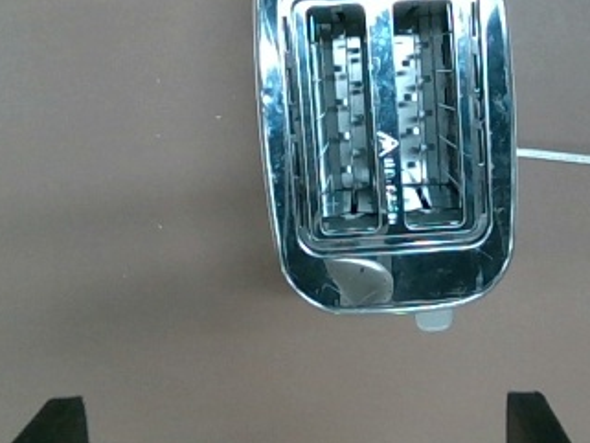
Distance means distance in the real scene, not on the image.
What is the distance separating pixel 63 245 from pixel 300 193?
29.9cm

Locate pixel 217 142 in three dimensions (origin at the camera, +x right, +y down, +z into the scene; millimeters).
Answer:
(-66, -69, 618)

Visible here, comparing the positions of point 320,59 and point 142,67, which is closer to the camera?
point 320,59

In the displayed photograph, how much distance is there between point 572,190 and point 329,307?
0.272 meters

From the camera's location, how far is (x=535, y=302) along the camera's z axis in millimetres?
623

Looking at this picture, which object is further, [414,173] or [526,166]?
[526,166]

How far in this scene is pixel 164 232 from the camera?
63.9cm

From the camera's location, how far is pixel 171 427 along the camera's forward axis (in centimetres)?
67.9

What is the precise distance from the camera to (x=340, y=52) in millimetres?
431

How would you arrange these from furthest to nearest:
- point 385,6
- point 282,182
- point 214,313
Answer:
point 214,313, point 282,182, point 385,6

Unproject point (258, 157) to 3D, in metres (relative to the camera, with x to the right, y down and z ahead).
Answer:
(-0.031, -0.057, 0.618)

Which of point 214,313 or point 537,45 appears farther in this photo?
point 214,313

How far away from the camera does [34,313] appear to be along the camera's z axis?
2.186 feet

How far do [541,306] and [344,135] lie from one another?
0.944 feet

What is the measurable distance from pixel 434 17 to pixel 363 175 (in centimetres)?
10.8

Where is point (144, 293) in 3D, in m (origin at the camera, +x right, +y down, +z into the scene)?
(-0.133, 0.062, 0.653)

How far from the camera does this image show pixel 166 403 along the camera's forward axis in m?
0.674

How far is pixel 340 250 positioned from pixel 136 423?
13.21 inches

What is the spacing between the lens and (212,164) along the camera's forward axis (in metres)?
0.622

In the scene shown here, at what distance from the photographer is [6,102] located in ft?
2.055

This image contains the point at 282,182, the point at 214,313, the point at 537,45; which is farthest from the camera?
the point at 214,313

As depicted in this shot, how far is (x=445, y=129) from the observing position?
435mm

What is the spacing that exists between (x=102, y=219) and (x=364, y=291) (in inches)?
11.43
